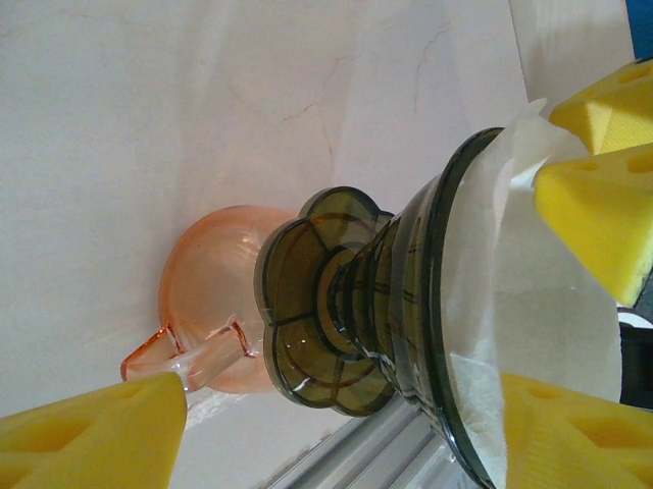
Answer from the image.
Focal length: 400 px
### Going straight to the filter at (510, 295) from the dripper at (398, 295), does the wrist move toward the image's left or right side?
right

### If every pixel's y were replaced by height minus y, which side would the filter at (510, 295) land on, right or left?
right

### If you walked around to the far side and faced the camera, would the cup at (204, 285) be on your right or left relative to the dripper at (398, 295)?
right

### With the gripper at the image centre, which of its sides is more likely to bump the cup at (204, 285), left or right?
left

